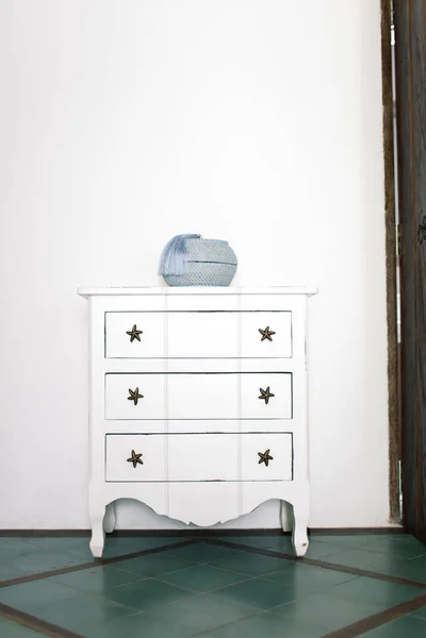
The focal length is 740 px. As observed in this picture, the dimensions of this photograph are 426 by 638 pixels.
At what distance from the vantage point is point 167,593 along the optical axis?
2.26 metres

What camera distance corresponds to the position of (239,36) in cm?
314

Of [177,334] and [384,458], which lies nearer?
[177,334]

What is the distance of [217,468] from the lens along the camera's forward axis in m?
2.57

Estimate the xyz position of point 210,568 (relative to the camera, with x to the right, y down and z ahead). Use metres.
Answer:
(-0.01, 0.86, 2.54)

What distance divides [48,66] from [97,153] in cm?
43

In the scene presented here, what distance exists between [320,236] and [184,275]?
2.33ft

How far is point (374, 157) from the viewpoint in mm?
3133

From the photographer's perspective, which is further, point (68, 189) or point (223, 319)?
point (68, 189)

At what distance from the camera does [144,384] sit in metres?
2.60

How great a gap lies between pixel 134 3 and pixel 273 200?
1030 mm

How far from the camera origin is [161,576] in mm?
2441

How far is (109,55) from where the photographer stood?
124 inches

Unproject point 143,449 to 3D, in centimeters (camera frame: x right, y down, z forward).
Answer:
(-24, 46, 259)

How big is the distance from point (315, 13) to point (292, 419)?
1.75 metres

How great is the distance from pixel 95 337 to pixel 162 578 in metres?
0.85

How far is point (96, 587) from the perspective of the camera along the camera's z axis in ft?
7.64

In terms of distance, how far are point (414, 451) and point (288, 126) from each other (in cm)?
144

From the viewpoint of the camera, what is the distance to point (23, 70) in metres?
3.15

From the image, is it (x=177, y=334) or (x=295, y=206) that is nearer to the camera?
(x=177, y=334)

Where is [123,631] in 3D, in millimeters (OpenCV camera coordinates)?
(-240, 832, 1965)
